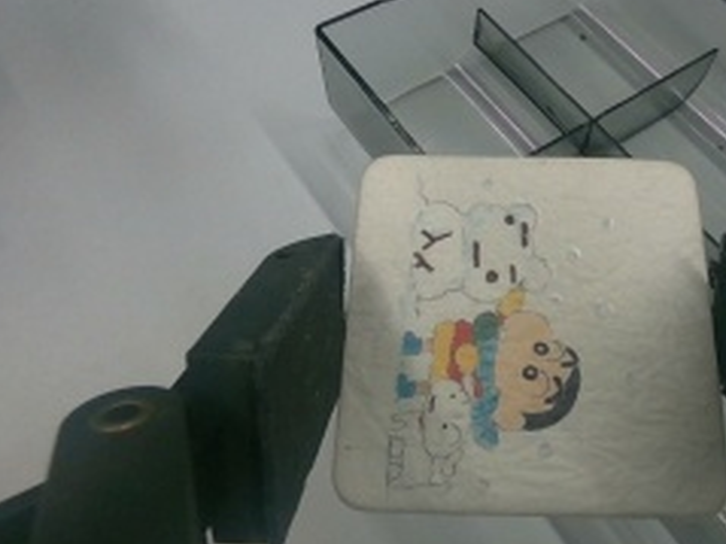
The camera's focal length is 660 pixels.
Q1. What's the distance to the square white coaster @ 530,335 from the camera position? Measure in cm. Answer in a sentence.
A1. The distance between the lens and the square white coaster @ 530,335 is 8.6 cm.

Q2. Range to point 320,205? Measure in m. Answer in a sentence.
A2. In this image, the depth of point 320,205 is roughly 0.217 m.

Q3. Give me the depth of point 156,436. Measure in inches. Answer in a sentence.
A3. In camera coordinates, point 156,436 has a depth of 2.6 in.

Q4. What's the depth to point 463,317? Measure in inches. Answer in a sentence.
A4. From where the picture was taken, point 463,317 is about 3.5 in away.

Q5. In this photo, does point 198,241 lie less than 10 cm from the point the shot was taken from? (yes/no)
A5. No.

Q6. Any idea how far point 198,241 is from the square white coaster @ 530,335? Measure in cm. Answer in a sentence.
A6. The vector from point 198,241 to the square white coaster @ 530,335 has a length of 14.7 cm.

